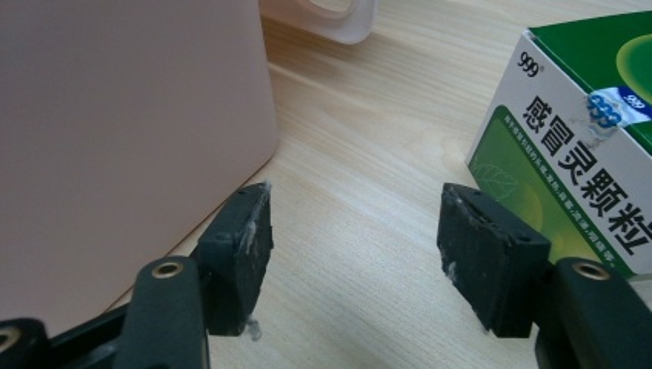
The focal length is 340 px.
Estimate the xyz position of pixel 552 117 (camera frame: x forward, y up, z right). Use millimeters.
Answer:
(118, 24, 81)

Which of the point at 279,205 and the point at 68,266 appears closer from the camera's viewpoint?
the point at 68,266

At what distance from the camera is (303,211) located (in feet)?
0.553

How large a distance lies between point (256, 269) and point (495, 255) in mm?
55

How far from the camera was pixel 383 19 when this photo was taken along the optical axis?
0.278 m

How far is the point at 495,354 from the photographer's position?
12.8 centimetres

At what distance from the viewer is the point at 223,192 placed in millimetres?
168

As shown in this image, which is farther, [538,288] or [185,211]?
[185,211]

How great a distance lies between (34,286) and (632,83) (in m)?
0.202

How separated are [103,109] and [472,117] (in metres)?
0.191

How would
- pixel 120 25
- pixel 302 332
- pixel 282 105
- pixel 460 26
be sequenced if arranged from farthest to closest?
pixel 460 26, pixel 282 105, pixel 302 332, pixel 120 25

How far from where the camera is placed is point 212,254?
6.8 centimetres

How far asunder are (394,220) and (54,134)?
13.5 cm

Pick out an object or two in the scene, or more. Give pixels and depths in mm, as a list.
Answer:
- box wall (116,137): 108 mm
- carton (583,154): 108 mm

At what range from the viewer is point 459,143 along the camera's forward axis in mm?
193

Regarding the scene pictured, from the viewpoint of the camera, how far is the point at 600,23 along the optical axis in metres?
0.123

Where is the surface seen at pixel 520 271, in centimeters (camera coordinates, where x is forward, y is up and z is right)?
(6.9, -1.8, 4.0)

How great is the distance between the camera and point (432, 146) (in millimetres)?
192
